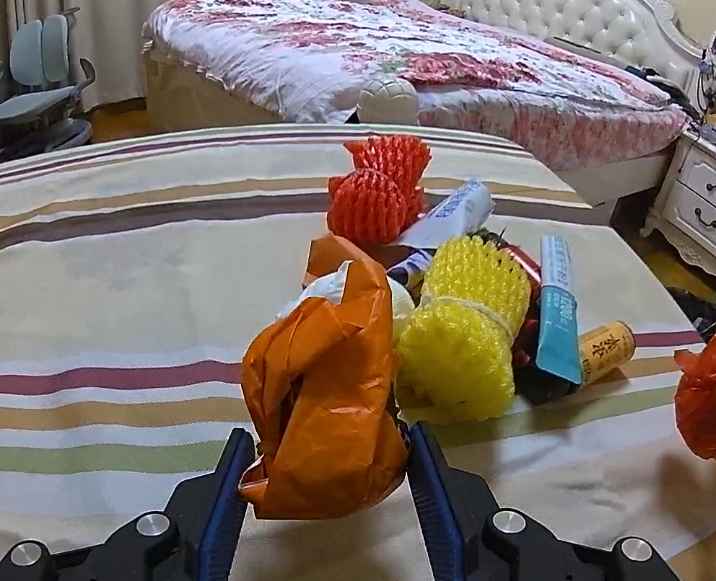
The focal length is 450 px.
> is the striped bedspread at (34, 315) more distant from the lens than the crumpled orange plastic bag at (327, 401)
Yes
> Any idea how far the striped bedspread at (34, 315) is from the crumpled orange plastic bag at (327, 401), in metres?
Approximately 0.193 metres.
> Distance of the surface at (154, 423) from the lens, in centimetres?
15.6 centimetres, roughly.
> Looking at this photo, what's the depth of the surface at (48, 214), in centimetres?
Around 27.3 centimetres.
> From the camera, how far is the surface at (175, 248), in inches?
9.8 inches.
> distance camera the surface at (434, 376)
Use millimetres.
156 millimetres, roughly.
